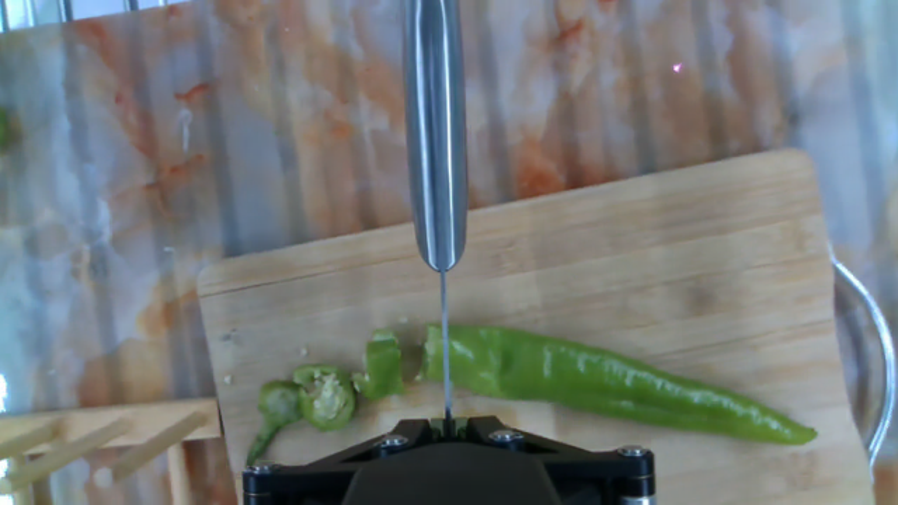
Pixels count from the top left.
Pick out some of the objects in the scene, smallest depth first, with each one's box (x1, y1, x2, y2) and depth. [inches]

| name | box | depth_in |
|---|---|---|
| green chili pepper | [422, 325, 817, 445] | 12.7 |
| green chili pepper | [352, 330, 404, 400] | 12.8 |
| green chili pepper | [293, 365, 356, 431] | 13.3 |
| wooden cutting board | [199, 150, 873, 505] | 13.3 |
| green chili pepper | [247, 380, 302, 466] | 13.4 |
| wooden dish rack | [0, 398, 222, 505] | 13.8 |

